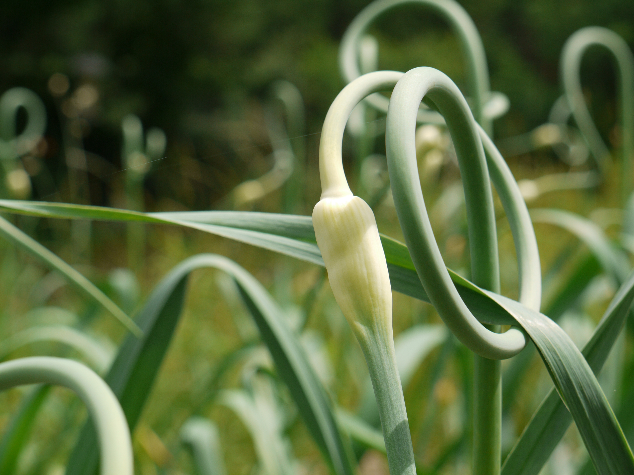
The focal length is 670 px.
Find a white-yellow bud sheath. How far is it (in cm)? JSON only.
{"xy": [354, 261], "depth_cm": 18.2}
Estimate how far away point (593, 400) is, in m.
0.20
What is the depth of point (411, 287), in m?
0.23
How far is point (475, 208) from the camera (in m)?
0.22
